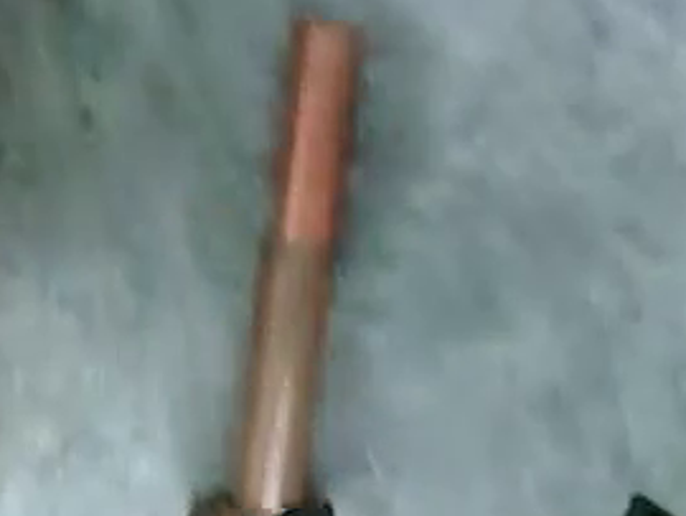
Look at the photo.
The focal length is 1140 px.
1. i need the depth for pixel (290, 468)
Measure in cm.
It's 16.0 centimeters away.
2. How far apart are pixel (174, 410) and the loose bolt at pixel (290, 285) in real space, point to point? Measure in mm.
About 29 millimeters apart.
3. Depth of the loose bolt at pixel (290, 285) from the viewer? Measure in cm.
I'd estimate 15.2 centimeters.
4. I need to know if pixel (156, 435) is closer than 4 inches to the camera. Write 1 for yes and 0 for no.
0
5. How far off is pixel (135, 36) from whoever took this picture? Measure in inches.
About 6.0 inches.
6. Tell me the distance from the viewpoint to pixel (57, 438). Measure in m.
Somewhere near 0.170 meters.
